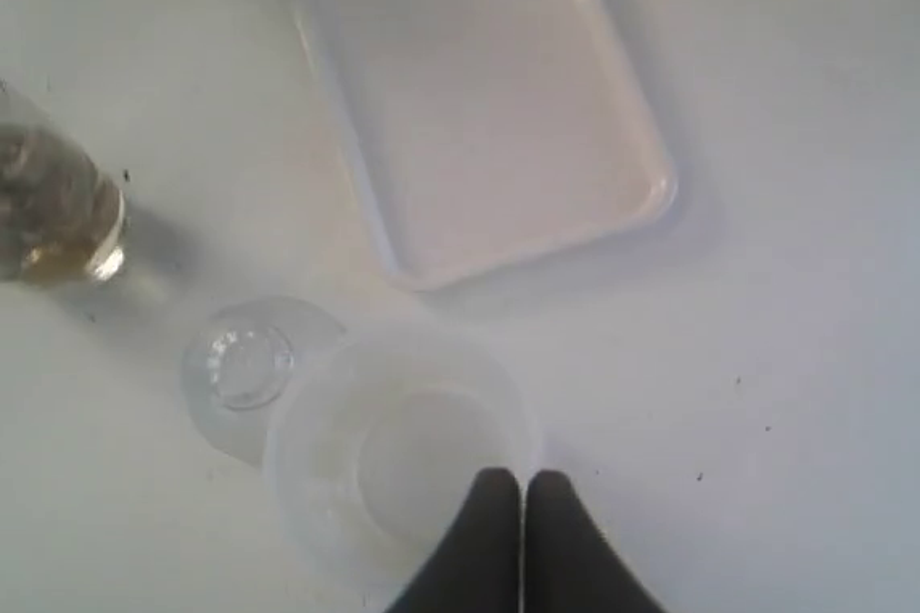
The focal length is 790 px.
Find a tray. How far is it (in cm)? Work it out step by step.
Pixel: (502, 142)
Edge pixels: (344, 149), (627, 55)
Size in the image = sqrt((627 - 344)^2 + (149 - 55)^2) = 298 px
True size ≈ 16.9 cm
Depth = focal length * true size / size in the image = 790 * 16.9 / 298 = 44.8 cm
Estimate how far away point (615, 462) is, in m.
0.41
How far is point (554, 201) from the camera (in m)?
0.45
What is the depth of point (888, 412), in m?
0.42
